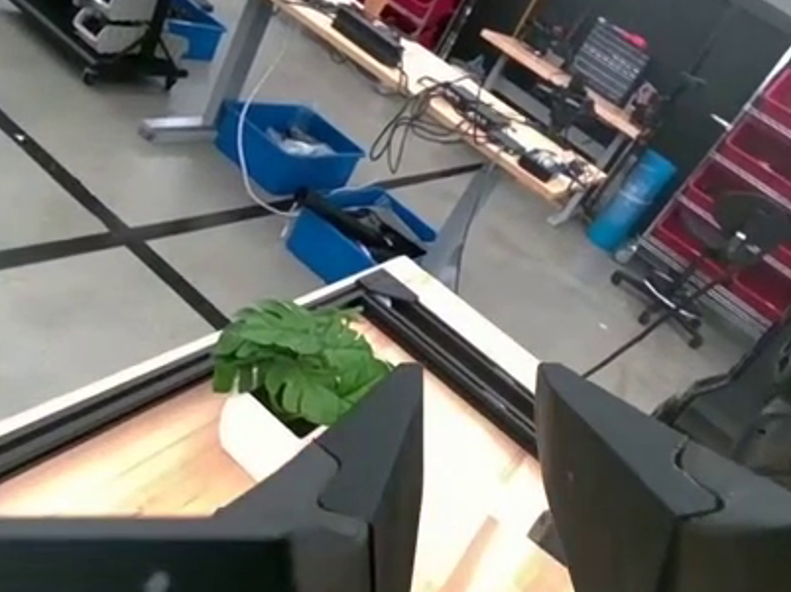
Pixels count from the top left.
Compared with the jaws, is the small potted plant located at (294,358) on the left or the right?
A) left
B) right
A)
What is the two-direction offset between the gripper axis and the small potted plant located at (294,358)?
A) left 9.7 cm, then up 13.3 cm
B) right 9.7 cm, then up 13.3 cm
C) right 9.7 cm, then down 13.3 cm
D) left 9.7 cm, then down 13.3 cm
D)
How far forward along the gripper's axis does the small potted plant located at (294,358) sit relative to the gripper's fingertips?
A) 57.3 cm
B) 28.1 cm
B)
